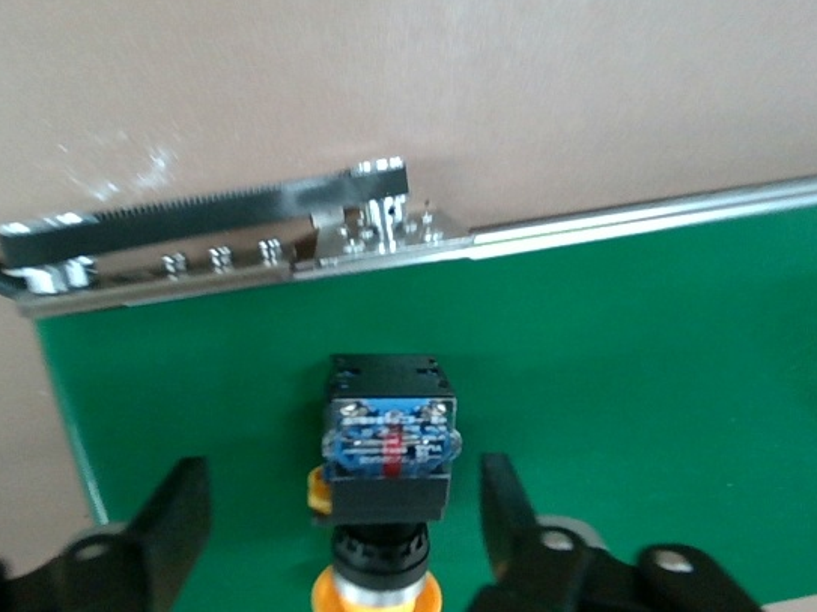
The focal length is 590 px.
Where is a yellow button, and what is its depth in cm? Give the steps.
Pixel: (321, 493)
Endpoints: (319, 466), (319, 513)
Apparent size = 513 - 466 = 47 px
True size ≈ 1.3 cm
Distance = focal length * true size / apparent size = 590 * 1.3 / 47 = 16.3 cm
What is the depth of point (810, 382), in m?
0.19
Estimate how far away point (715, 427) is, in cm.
19.4
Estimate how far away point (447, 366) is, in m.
0.18
